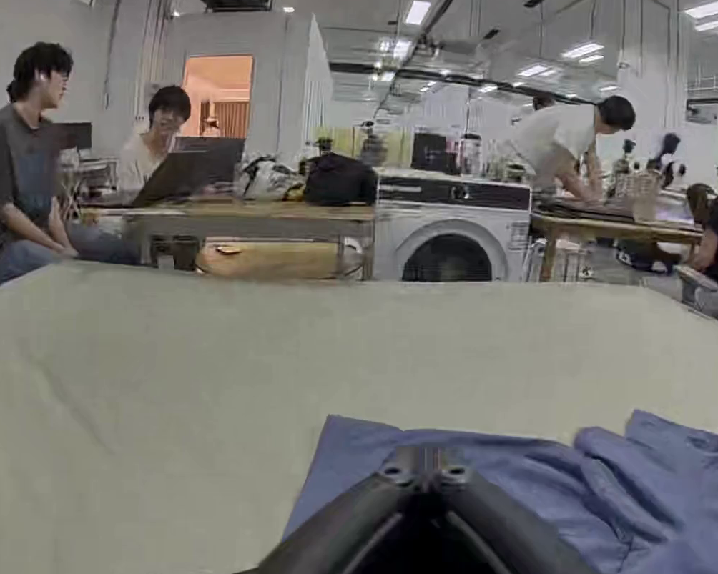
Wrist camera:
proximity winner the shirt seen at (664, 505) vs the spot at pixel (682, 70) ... shirt seen at (664, 505)
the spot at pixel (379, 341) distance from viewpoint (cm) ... 76.0
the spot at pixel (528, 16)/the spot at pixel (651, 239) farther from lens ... spot at pixel (528, 16)
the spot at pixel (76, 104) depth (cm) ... 432.3
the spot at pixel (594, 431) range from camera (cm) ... 44.8
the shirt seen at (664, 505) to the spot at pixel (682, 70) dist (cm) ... 753.6
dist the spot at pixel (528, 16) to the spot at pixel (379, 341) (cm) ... 947.3
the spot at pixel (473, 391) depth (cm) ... 59.1
